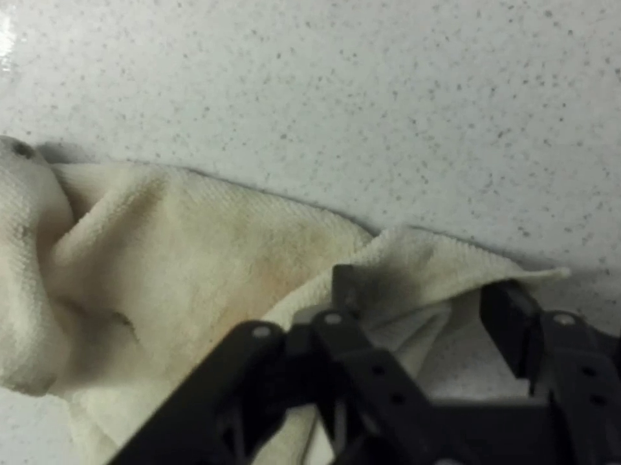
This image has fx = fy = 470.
Query: Let me know the depth of point <565, 48>. In meters, please.
Result: The camera is 0.158 m from point <565, 48>.
Query: Is point <369, 134> at a shallower depth than point <76, 412>? Answer yes or no.
Result: Yes
Query: Would you say point <555, 304> is behind point <152, 314>, depth-wise, from the camera's view? Answer yes or no.
Result: No
Query: Please tell me the depth of point <347, 383> as seen from the camera. In meters, please.
Result: It's 0.095 m away.
